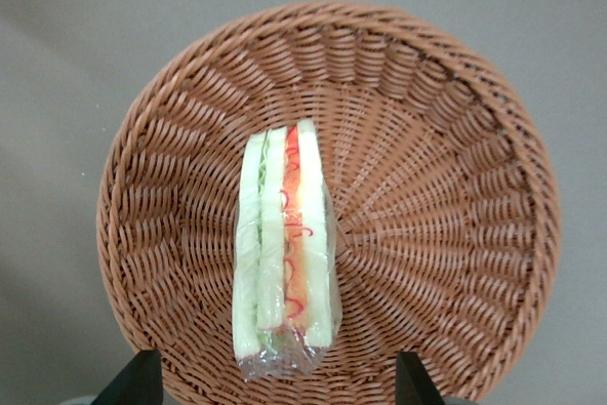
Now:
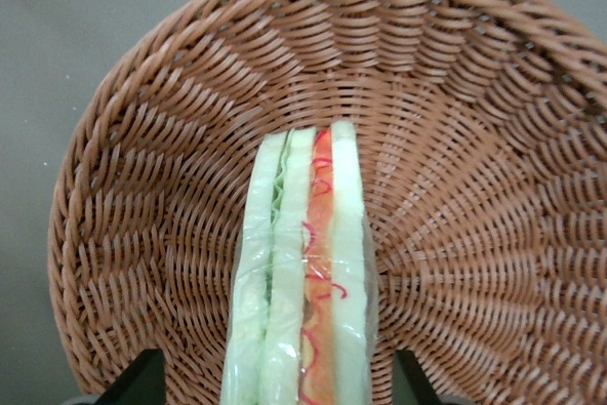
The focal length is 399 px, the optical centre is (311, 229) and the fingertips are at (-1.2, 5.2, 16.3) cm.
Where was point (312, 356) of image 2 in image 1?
[291, 272]
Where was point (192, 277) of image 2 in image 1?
[203, 250]
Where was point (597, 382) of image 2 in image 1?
[510, 296]
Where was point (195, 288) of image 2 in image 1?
[206, 259]
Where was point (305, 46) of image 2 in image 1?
[274, 69]
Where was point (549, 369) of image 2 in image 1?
[480, 295]
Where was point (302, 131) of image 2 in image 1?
[277, 130]
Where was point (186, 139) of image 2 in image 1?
[191, 144]
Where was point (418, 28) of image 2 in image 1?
[352, 50]
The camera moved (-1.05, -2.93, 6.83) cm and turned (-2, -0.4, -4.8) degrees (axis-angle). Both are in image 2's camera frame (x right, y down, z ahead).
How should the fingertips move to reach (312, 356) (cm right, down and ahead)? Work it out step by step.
In image 1: (291, 272)
Lens distortion: small
Corrected for the turn = (291, 272) rotated by (2, 0.4, 4.8) degrees = (291, 256)
Parallax in y = 256 - 356 = -100 px
Pixels from centre = 256 - 229 = 27 px
Depth = (focal length * move down - pixels from centre * move ahead) / parallax = (399 * (-2.93) - 27 * 6.83) / (-100) = (-1169.07 - 184.41) / (-100) = -1353.48 / (-100) = 13.5 cm
Right of the camera = (x - centre x) * depth / focal length = (312 - 311) * 13.5 / 399 = 0.0 cm
Down from the camera = (y - centre y) * depth / focal length = (356 - 229) * 13.5 / 399 = 4.3 cm
Offset = (right, down, depth) - fingertips = (0.0, 4.3, 13.5) - (-1.2, 5.2, 16.3) = (1.2, -0.9, -2.8) cm
Is that point where the fingertips would close? maybe
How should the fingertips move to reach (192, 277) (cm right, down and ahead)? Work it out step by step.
In image 1: (203, 250)
Lens distortion: small
Corrected for the turn = (203, 250) rotated by (2, 0.4, 4.8) degrees = (205, 227)
Parallax in y = 227 - 277 = -50 px
Pixels from centre = 227 - 229 = -2 px
Depth = (focal length * move down - pixels from centre * move ahead) / parallax = (399 * (-2.93) - (-2) * 6.83) / (-50) = (-1169.07 - (-13.66)) / (-50) = -1155.41 / (-50) = 23.1 cm
Right of the camera = (x - centre x) * depth / focal length = (192 - 311) * 23.1 / 399 = -6.9 cm
Down from the camera = (y - centre y) * depth / focal length = (277 - 229) * 23.1 / 399 = 2.8 cm
Offset = (right, down, depth) - fingertips = (-6.9, 2.8, 23.1) - (-1.2, 5.2, 16.3) = (-5.7, -2.4, 6.8) cm
Is that point where the fingertips would close? no
